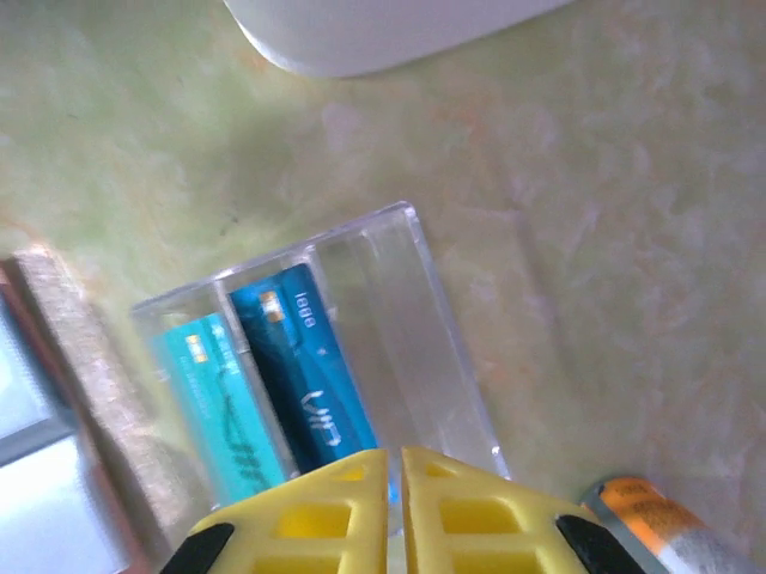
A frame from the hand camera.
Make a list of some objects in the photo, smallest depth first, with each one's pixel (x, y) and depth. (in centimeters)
blue card: [295, 347]; 16.2 cm
orange battery: [657, 531]; 17.4 cm
white plastic object: [309, 37]; 17.5 cm
teal card: [223, 415]; 17.7 cm
clear plastic box: [383, 298]; 20.5 cm

